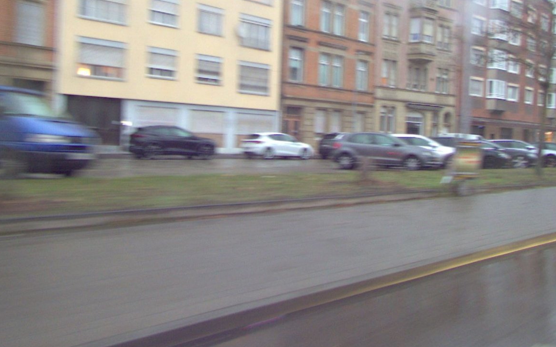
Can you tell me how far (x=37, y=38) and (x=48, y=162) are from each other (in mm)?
14843

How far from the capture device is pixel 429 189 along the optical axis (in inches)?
429

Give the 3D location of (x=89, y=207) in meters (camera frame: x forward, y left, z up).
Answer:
(6.32, 2.55, -0.45)

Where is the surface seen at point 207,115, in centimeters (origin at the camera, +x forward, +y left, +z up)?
(2689, 406, 323)

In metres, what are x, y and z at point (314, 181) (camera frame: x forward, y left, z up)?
(10.82, -0.80, -0.17)

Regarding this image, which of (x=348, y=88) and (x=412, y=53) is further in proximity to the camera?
(x=412, y=53)

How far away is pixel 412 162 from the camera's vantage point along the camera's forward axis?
17.6m

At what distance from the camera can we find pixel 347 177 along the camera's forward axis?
11889 mm

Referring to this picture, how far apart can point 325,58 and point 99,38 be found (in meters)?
16.1

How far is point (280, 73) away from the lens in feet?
98.7

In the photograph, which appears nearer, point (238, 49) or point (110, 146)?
point (110, 146)

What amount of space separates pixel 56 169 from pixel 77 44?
586 inches

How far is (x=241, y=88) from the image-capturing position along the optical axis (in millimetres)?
28222

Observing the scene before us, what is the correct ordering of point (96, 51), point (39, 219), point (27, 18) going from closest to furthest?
point (39, 219)
point (27, 18)
point (96, 51)

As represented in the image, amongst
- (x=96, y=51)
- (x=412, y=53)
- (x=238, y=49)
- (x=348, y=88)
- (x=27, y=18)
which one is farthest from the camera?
(x=412, y=53)

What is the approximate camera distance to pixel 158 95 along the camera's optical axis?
2465cm

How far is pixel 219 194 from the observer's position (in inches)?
316

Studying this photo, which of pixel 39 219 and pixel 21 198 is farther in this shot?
pixel 21 198

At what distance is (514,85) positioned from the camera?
158ft

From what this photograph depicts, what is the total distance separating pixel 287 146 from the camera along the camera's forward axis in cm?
2592

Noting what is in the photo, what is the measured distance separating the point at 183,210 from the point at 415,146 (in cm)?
1248

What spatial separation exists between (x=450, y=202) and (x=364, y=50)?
87.7 ft

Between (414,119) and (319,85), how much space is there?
11.0 metres
